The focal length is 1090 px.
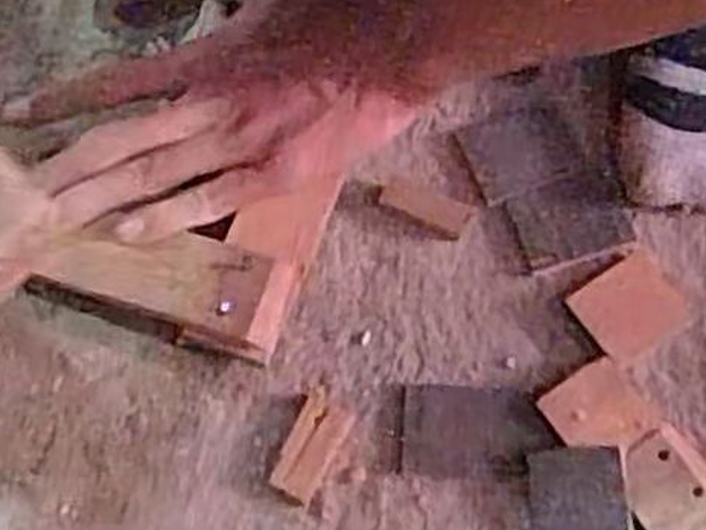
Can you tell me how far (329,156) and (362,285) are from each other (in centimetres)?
5.6

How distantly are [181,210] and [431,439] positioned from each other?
0.13 metres

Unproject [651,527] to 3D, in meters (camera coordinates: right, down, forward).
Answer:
(0.111, 0.097, 0.408)

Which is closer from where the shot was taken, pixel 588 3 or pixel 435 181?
pixel 588 3

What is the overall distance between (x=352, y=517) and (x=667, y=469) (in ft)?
0.39

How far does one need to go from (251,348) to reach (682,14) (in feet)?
0.67

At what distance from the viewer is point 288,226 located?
0.45m

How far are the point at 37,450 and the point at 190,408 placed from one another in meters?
0.06

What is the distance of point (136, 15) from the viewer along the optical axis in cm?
51.4

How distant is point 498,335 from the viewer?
17.50 inches

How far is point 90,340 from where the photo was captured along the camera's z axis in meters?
0.46

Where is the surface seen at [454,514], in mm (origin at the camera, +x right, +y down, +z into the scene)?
(38, 94, 419)

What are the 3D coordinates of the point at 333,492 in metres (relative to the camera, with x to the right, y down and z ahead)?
(-0.007, 0.087, 0.427)

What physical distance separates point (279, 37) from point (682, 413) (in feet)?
0.74

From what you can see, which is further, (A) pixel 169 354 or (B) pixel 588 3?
(A) pixel 169 354

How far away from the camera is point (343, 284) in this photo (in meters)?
0.46

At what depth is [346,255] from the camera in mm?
464

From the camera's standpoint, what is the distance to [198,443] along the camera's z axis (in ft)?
1.43

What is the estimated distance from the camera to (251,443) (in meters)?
0.43

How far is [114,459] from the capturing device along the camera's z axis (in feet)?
1.43
